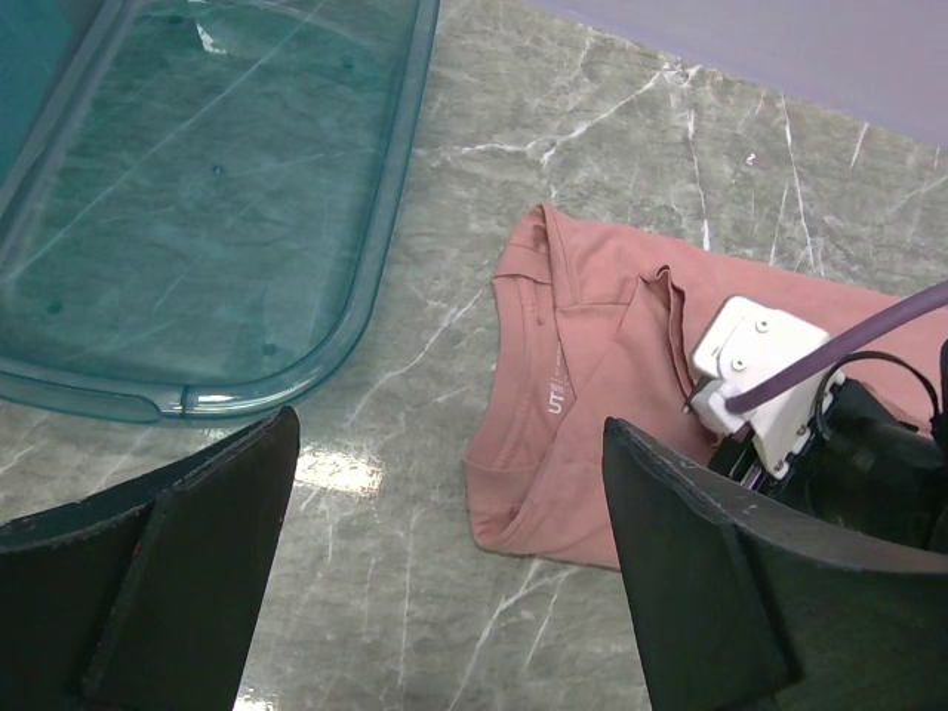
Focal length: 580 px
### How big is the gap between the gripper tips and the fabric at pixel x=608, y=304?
That's about 0.291 m.

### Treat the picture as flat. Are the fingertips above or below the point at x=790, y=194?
In the picture, the fingertips are below the point at x=790, y=194.

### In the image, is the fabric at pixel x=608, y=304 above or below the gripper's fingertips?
The fabric at pixel x=608, y=304 appears above the gripper's fingertips in the image.

